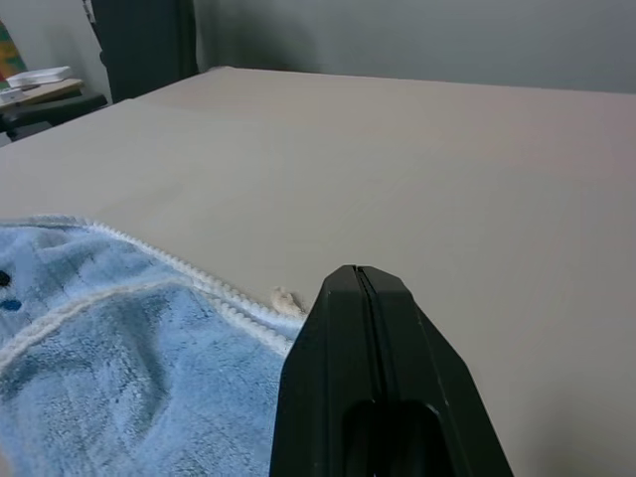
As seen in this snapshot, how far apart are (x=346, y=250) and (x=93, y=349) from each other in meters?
0.142

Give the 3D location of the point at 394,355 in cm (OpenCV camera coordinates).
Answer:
(1.3, 1.9, 6.3)

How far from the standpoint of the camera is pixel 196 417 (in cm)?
14.3

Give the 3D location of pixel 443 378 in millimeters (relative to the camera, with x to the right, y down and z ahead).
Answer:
(21, 22, 62)

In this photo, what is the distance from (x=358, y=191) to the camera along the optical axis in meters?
0.301

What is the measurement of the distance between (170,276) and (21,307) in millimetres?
86

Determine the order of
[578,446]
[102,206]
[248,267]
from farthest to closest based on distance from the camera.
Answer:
[102,206] > [248,267] > [578,446]

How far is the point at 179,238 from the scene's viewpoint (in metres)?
0.284

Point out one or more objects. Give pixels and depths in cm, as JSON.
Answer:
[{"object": "white stitched edging", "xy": [189, 281], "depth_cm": 21.5}]

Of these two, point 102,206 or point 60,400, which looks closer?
point 60,400

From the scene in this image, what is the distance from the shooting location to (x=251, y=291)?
22.3 centimetres

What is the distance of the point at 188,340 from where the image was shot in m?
0.174

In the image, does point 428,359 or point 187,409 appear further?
point 187,409

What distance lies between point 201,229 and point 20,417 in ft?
0.520

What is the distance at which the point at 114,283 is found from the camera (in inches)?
8.61

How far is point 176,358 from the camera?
6.49 inches

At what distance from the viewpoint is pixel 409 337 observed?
6.7 centimetres

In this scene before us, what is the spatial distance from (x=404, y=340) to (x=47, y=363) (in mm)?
170
